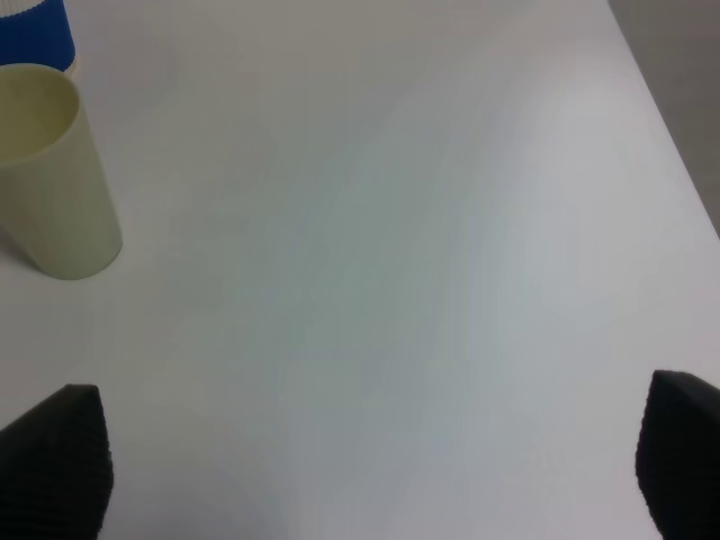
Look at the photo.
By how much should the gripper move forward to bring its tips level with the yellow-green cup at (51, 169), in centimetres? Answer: About 21.7 cm
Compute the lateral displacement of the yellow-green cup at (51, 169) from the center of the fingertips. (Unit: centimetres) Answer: Left: 14.7 cm
